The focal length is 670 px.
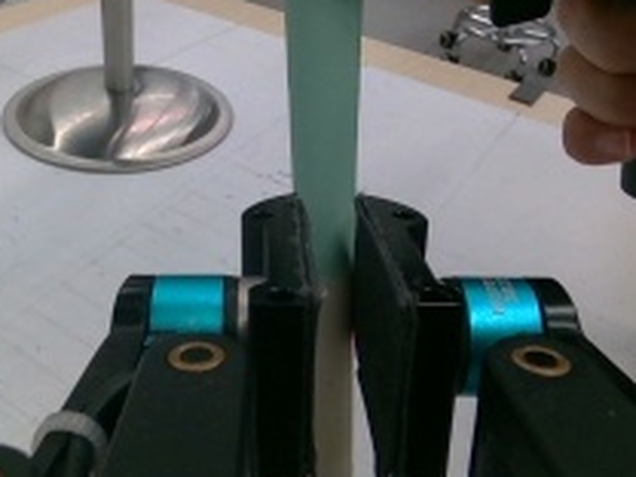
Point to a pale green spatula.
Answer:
(322, 87)

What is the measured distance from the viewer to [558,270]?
0.357 m

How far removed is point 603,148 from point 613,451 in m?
0.161

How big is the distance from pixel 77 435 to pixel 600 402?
49 mm

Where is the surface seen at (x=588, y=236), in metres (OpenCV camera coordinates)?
(0.151, -0.001, 0.386)

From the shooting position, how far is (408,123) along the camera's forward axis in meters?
0.468

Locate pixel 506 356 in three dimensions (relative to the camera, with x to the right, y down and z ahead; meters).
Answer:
(0.020, 0.012, 0.072)

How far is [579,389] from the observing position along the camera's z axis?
0.067 m

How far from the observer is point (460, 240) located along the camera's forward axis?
366 mm

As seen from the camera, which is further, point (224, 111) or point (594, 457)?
point (224, 111)

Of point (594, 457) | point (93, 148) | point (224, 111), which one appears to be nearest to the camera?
point (594, 457)

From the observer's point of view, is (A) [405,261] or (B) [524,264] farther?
(B) [524,264]

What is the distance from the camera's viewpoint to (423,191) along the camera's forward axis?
40.0 centimetres

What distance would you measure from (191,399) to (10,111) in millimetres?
407

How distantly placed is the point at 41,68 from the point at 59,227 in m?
0.198

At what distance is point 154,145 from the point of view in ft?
1.299

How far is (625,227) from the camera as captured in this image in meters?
0.398

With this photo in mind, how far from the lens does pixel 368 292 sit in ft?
0.312
